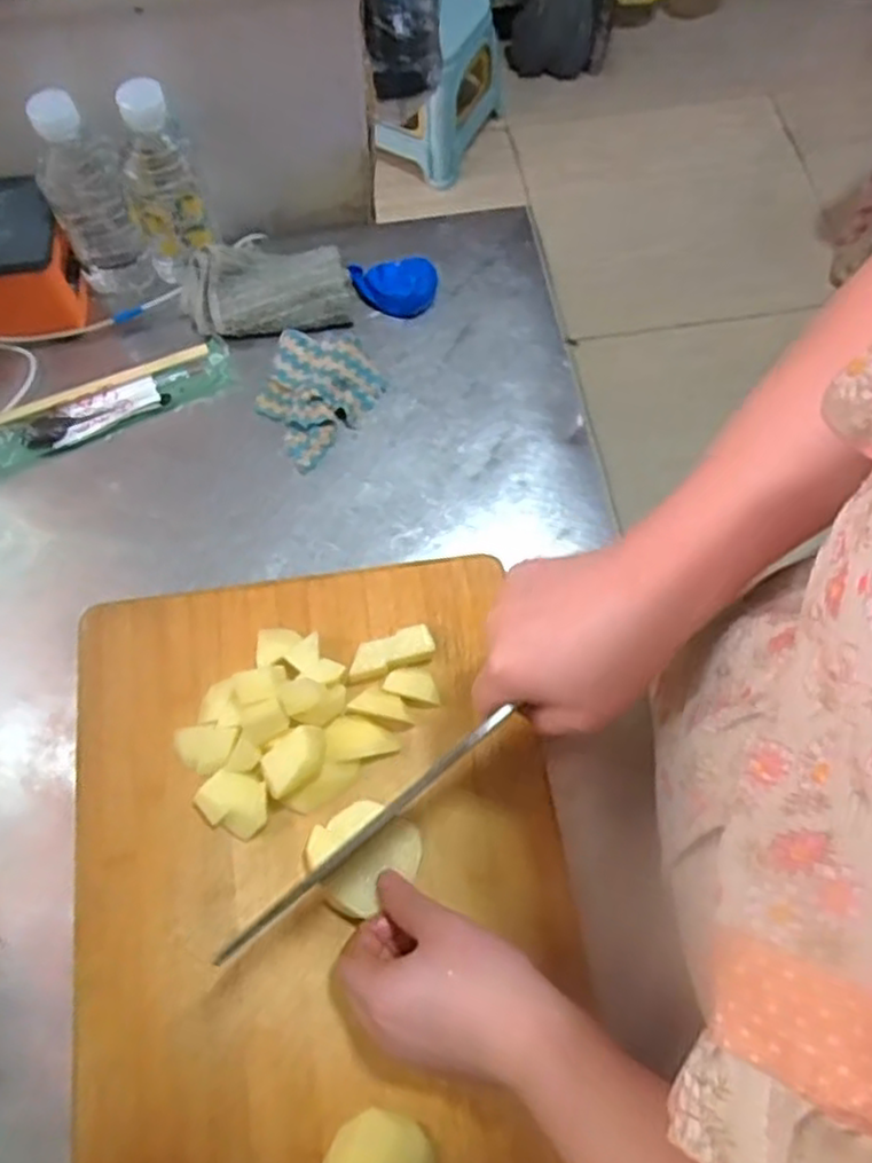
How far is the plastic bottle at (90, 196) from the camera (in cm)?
63.4
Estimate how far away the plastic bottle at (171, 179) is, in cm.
63.1
